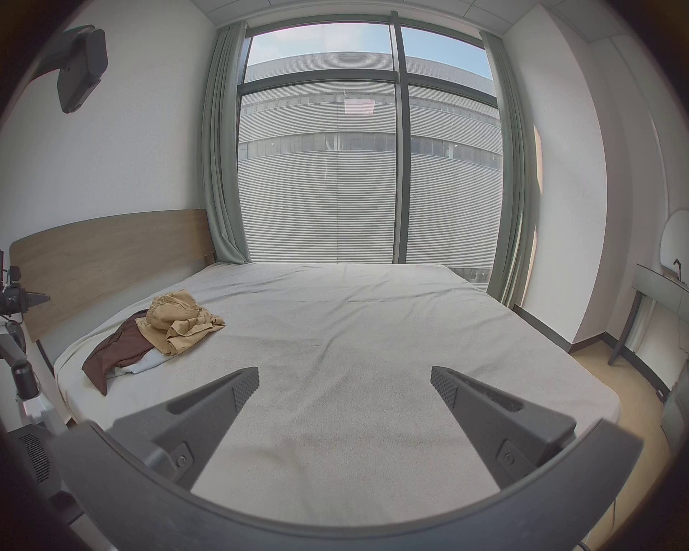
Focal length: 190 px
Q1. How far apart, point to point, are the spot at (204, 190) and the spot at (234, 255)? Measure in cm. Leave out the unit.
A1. 61

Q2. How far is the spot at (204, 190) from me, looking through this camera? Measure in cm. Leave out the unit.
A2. 121

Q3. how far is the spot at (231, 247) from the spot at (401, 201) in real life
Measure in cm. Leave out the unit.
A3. 141

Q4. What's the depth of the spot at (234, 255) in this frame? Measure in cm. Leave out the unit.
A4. 140

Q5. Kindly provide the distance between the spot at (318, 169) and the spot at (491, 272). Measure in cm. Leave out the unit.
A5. 176

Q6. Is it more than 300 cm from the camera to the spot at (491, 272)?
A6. No

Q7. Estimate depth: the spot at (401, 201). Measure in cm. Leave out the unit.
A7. 135

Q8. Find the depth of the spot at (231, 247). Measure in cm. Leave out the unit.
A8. 137

